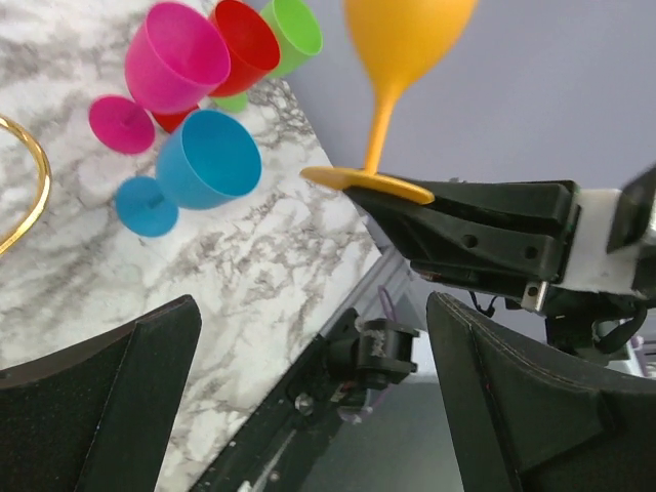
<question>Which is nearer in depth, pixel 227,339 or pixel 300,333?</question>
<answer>pixel 227,339</answer>
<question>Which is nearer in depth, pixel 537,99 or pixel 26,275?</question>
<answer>pixel 26,275</answer>
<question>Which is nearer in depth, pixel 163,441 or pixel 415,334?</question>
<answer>pixel 163,441</answer>
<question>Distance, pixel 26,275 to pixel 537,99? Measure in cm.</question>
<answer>approx. 66.0cm</answer>
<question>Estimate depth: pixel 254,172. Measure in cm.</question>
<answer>approx. 39.1cm</answer>
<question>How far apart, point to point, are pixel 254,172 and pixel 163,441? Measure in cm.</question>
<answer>approx. 30.7cm</answer>
